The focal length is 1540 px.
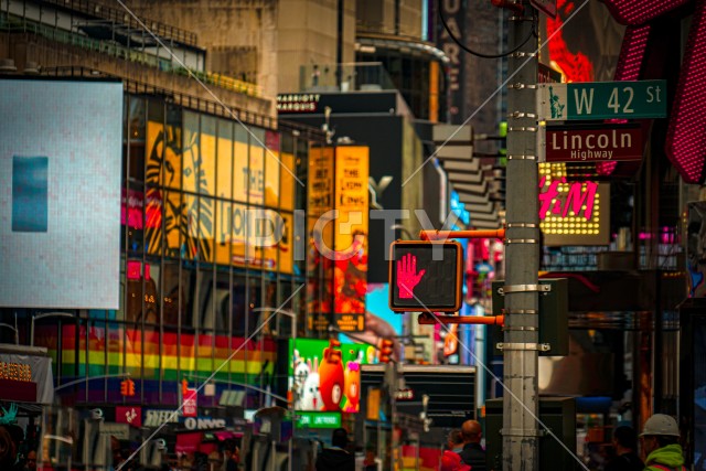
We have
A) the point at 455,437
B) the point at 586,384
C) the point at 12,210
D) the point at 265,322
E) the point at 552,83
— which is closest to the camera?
the point at 552,83

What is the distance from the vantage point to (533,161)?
1288 centimetres

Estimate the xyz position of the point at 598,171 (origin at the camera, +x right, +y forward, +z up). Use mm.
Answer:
(4052, 25453, 1056)

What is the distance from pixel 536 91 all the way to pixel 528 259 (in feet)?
4.77

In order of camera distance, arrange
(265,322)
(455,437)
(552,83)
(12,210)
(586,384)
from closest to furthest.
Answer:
(552,83) → (455,437) → (586,384) → (12,210) → (265,322)

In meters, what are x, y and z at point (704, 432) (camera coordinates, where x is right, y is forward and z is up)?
(4.30, 18.89, -2.42)

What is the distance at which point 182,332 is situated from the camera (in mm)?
72188

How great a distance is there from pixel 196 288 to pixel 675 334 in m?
52.3

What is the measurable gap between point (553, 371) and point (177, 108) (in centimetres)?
4063

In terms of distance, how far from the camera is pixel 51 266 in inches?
2530

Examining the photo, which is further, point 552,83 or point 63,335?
point 63,335

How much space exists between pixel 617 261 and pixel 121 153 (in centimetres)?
4002

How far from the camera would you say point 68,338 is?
6550cm

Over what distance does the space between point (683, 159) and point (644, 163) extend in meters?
7.91

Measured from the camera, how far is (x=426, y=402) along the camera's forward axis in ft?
112

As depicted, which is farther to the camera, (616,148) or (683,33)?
(683,33)

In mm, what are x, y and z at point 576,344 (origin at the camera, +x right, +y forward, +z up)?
(5456, 37656, -2667)

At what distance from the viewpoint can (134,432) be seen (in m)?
26.8

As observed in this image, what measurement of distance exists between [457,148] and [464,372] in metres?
4.80

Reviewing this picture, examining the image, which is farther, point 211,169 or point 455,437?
point 211,169

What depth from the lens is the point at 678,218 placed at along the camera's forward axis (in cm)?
2344

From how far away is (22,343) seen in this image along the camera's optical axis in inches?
2562

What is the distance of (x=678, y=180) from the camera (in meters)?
23.6
